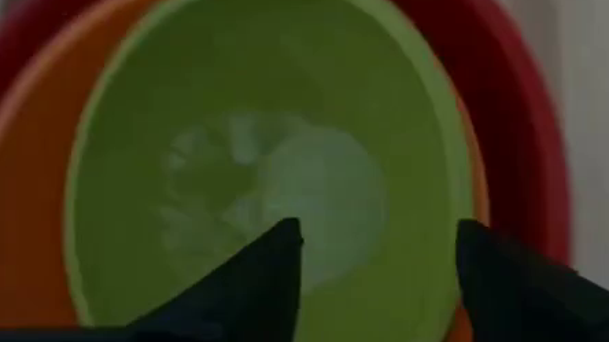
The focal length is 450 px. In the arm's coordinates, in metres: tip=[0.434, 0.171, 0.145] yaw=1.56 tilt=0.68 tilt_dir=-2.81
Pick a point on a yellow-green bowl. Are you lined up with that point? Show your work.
Yellow-green bowl: at (264, 92)
Going straight down, the gripper lands at: (439, 272)
Error right in the picture ≈ -0.080 m
Error up in the picture ≈ 0.089 m
Picture right, in the arm's axes = (cos(yaw), sin(yaw)) = (cos(1.56), sin(1.56)) = (0.011, 1.000)
Picture up, in the arm's axes = (-sin(yaw), cos(yaw)) = (-1.000, 0.011)
Move = error right * picture right + error up * picture up = -0.080 * (0.011, 1.000) + 0.089 * (-1.000, 0.011) = (-0.090, -0.079) m
Target = tip + move = (0.434, 0.171) + (-0.090, -0.079) = (0.344, 0.092) m
Length of the move = sqrt((-0.090)^2 + (-0.079)^2) = 0.120 m
Lined up (within 0.02 m)? 0.120 >= 0.02, so no
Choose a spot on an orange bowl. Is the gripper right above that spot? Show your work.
Orange bowl: at (17, 188)
Going straight down, the gripper lands at: (439, 272)
Error right in the picture ≈ -0.181 m
Error up in the picture ≈ 0.034 m
Picture right, in the arm's axes = (cos(yaw), sin(yaw)) = (cos(1.56), sin(1.56)) = (0.011, 1.000)
Picture up, in the arm's axes = (-sin(yaw), cos(yaw)) = (-1.000, 0.011)
Move = error right * picture right + error up * picture up = -0.181 * (0.011, 1.000) + 0.034 * (-1.000, 0.011) = (-0.036, -0.181) m
Target = tip + move = (0.434, 0.171) + (-0.036, -0.181) = (0.398, -0.010) m
Length of the move = sqrt((-0.036)^2 + (-0.181)^2) = 0.185 m
Lined up (within 0.02 m)? 0.185 >= 0.02, so no
